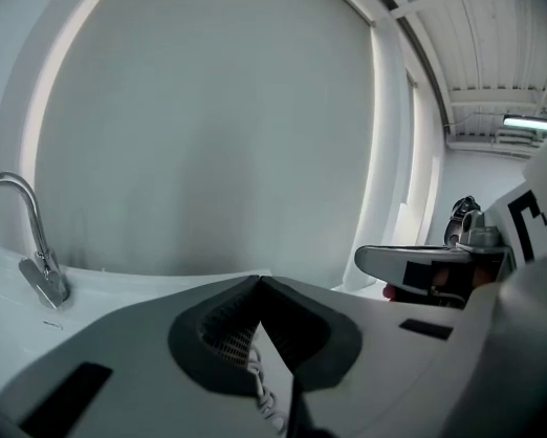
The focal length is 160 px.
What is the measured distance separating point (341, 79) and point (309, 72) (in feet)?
0.755

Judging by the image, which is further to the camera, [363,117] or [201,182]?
[363,117]

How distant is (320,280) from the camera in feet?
3.009

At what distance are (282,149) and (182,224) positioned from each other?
0.415 meters

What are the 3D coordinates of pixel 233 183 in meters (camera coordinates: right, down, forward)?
(-0.125, -0.109, 0.472)

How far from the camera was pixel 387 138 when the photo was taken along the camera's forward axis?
810 millimetres

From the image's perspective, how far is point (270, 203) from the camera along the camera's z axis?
56.7 cm

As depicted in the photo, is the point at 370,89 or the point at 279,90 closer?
the point at 279,90

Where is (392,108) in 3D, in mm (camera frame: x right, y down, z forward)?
(780, -670, 745)

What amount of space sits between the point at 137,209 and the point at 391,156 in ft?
4.070

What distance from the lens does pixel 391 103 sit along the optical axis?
2.427 ft

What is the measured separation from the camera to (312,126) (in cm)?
56.9

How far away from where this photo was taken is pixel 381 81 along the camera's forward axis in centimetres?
73.7

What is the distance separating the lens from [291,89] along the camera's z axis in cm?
47.3

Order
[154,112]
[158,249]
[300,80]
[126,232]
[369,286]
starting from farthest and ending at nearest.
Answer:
[369,286], [300,80], [158,249], [126,232], [154,112]

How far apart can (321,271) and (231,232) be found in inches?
24.33

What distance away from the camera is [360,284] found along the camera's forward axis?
100.6 centimetres

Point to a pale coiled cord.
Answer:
[263,394]
